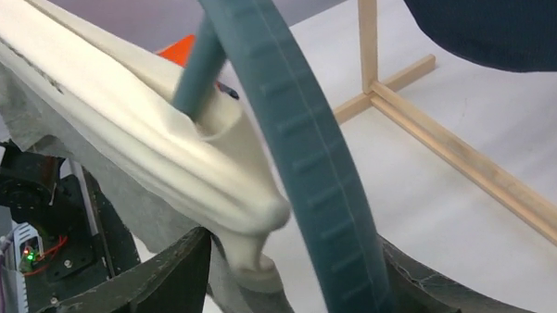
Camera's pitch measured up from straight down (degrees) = 43
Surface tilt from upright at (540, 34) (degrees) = 7
